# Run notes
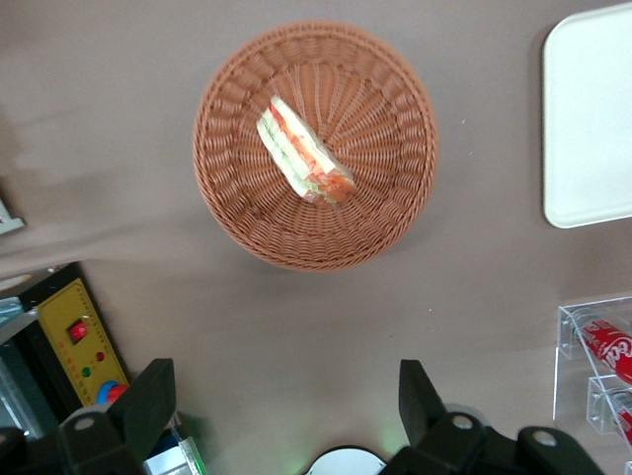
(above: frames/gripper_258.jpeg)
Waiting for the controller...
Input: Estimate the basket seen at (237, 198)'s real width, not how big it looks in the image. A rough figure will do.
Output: Roughly 292 mm.
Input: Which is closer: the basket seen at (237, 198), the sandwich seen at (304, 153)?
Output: Looks like the sandwich.
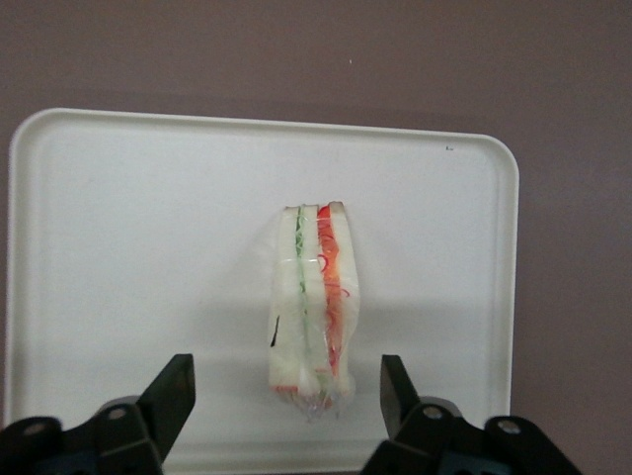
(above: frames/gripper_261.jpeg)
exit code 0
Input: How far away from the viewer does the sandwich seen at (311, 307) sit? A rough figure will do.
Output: That's 228 mm.
